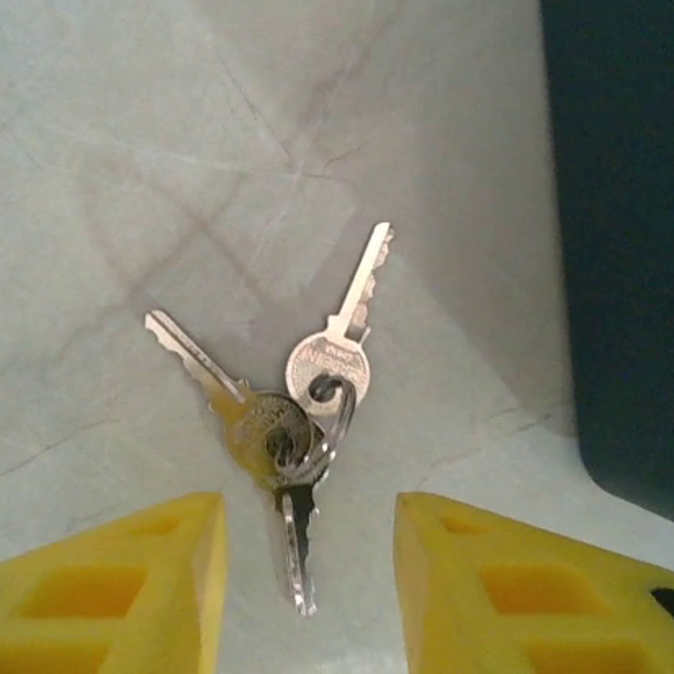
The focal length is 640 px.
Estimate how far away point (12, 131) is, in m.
0.117
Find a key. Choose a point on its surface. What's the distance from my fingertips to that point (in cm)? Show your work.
Where the fingertips would meet: pixel (311, 526), depth ≈ 9.3 cm
Key: pixel (252, 416), depth ≈ 12.2 cm
Forward = object depth - fingertip depth = 12.2 - 9.3 = 2.9 cm
Right of the fingertips ≈ -1.1 cm
Down from the fingertips ≈ -1.0 cm
Distance = √(forward² + right² + down²) = √(2.9² + (-1.1)² + (-1.0)²) = 3.3 cm
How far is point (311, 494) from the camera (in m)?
0.124
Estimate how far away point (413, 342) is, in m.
0.127
